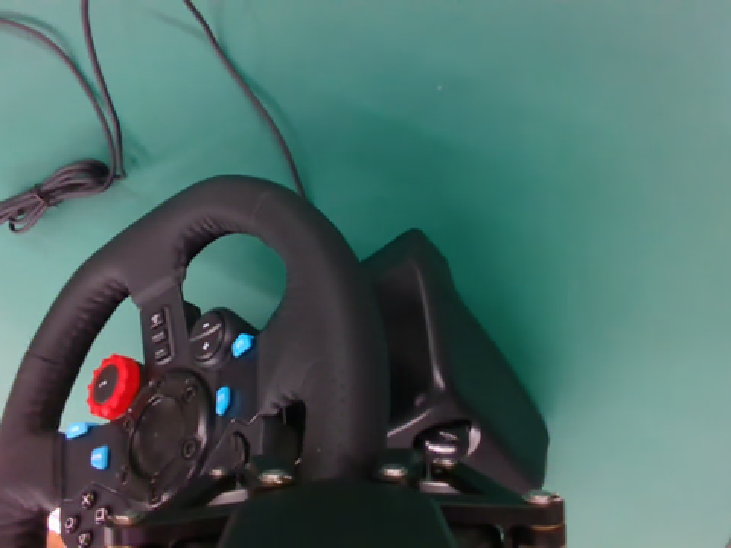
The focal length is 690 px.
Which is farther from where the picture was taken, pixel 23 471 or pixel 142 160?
pixel 142 160

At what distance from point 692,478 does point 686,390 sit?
0.064 meters

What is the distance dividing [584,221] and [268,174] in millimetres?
204

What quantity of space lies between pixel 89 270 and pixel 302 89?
0.578 feet

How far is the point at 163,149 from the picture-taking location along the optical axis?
0.478m

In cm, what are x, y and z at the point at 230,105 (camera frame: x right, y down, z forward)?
(-8.9, -11.1, 45.5)

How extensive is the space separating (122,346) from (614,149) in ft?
1.264

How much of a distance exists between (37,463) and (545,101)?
366 mm

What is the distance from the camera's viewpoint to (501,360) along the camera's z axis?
44.0 centimetres

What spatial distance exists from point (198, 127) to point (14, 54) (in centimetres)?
14.8

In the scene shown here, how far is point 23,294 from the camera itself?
55.1 cm

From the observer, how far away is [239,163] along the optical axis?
18.34 inches

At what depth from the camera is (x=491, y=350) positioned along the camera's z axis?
1.402 ft

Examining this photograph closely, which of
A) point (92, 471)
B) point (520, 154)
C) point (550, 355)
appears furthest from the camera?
point (550, 355)

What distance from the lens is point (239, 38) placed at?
44.0 cm

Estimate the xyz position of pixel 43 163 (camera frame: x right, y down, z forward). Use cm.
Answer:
(-24.0, -8.2, 50.7)

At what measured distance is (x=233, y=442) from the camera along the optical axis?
31.1 cm

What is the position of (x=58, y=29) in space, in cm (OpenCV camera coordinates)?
(-21.1, -16.8, 46.9)

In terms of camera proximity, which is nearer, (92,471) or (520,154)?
(92,471)

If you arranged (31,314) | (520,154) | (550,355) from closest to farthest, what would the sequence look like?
(520,154)
(550,355)
(31,314)

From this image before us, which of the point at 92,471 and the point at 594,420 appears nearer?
the point at 92,471

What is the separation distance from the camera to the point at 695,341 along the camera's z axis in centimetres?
42.4

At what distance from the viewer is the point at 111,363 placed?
0.398 metres
